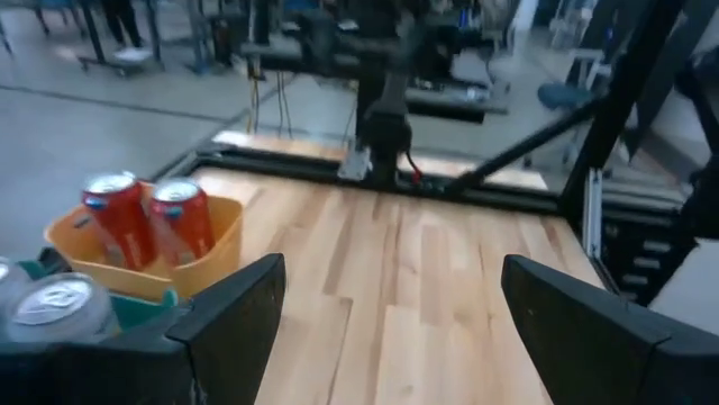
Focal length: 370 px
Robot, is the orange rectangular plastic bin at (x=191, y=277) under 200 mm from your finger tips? No.
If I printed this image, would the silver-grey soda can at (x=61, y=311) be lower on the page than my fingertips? Yes.
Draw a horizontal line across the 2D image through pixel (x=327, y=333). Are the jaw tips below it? No.
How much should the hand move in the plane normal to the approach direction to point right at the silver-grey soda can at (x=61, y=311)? Left: 243 mm and down: 115 mm.
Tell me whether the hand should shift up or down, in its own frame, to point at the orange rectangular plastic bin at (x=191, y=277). Down.
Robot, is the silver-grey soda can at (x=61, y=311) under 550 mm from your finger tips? Yes.
